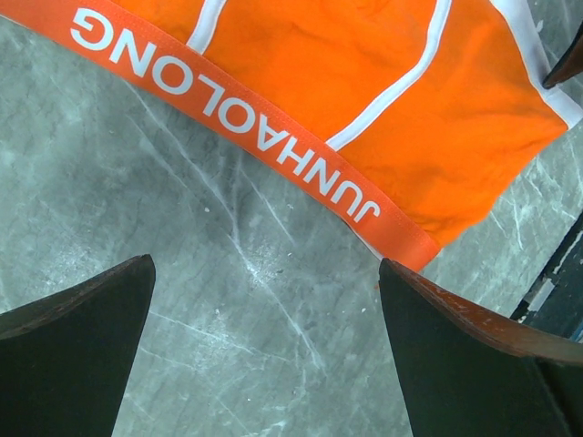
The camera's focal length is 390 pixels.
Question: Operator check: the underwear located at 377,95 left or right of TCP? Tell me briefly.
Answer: Looks like right.

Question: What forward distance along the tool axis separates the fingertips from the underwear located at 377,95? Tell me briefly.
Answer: 12.7 centimeters in the pointing direction.

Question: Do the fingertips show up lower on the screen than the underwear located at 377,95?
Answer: Yes.

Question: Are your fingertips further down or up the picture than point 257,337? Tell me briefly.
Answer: The fingertips are further up in the picture.

